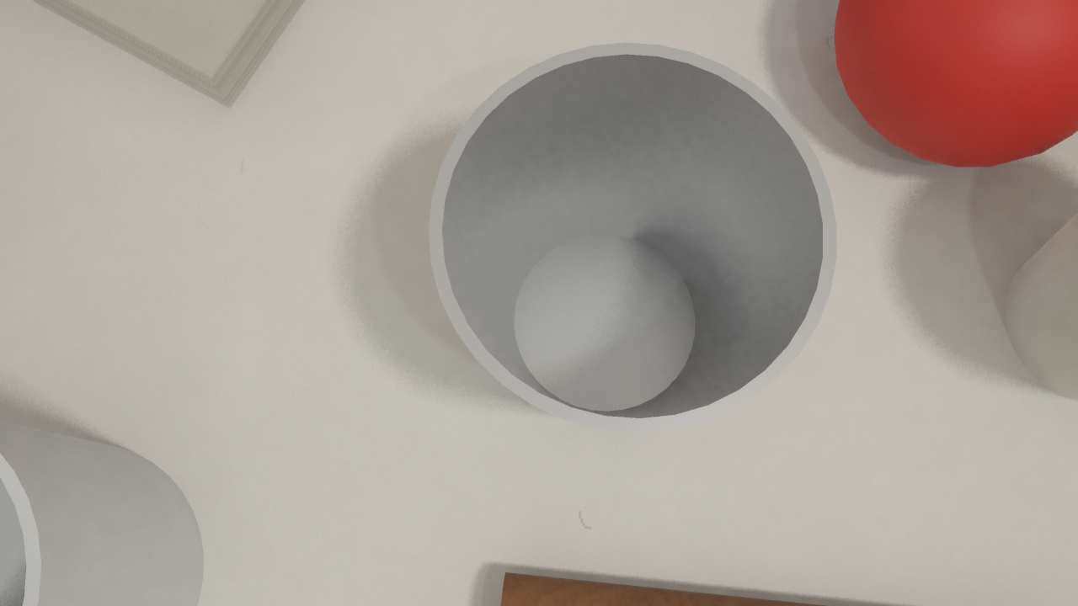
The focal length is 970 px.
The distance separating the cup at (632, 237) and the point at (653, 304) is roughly 2.3 cm.
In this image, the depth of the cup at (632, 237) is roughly 31.3 cm.
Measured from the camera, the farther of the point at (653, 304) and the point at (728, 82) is the point at (653, 304).
